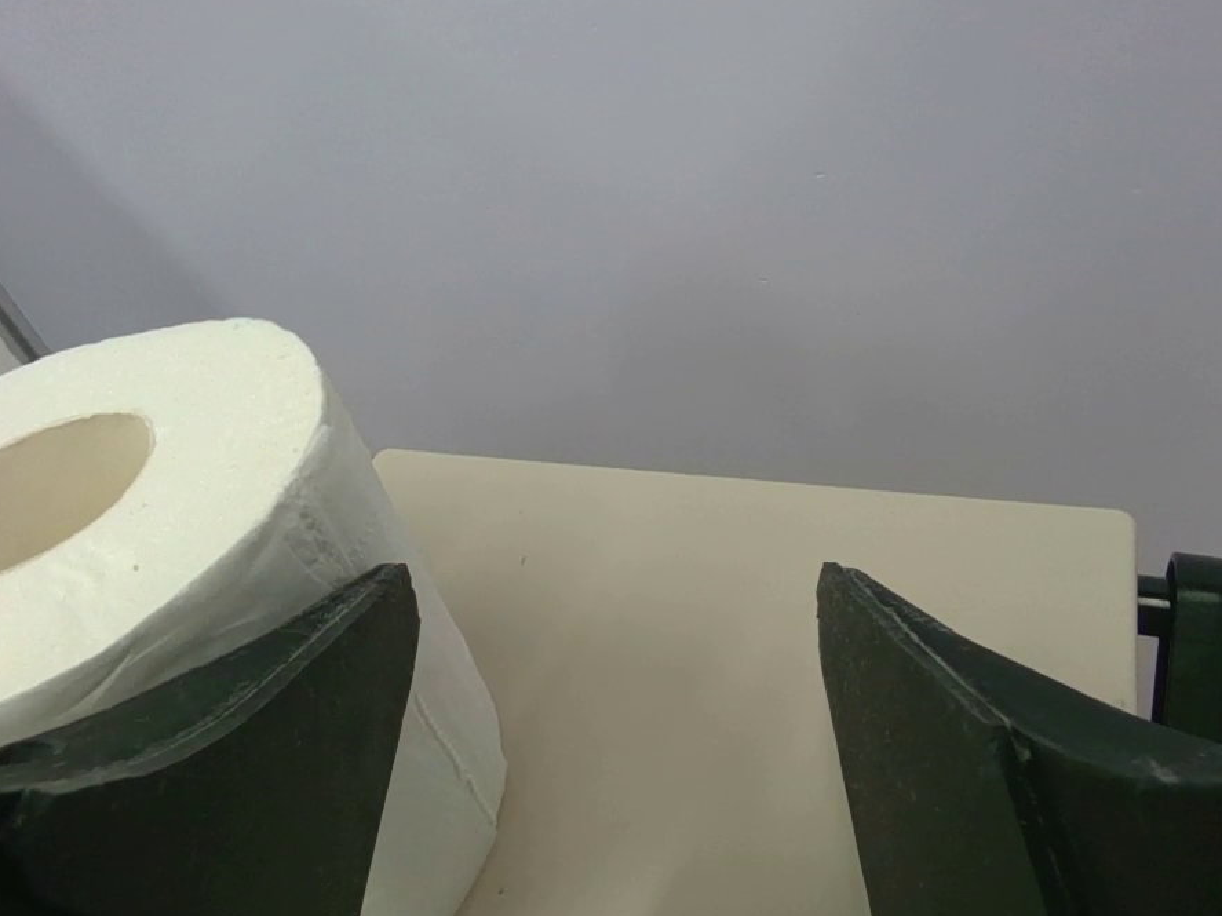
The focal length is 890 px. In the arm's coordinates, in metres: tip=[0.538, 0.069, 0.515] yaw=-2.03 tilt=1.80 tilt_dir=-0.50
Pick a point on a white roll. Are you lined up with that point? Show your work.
White roll: pixel (101, 543)
Spot straight below the gripper: (676, 791)
Error right in the picture ≈ -0.065 m
Error up in the picture ≈ -0.017 m (measured in the arm's xy plane; from this camera angle, the point appears above the landing spot)
Picture right, in the arm's axes = (cos(yaw), sin(yaw)) = (cos(-2.03), sin(-2.03)) = (-0.443, -0.896)
Picture up, in the arm's axes = (-sin(yaw), cos(yaw)) = (0.896, -0.443)
Move = error right * picture right + error up * picture up = -0.065 * (-0.443, -0.896) + (-0.017) * (0.896, -0.443) = (0.014, 0.066) m
New position = tip + move = (0.538, 0.069) + (0.014, 0.066) = (0.552, 0.135) m
Length of the move = sqrt(0.014^2 + 0.066^2) = 0.067 m
Lined up (within 0.02 m)? 0.067 >= 0.02, so no
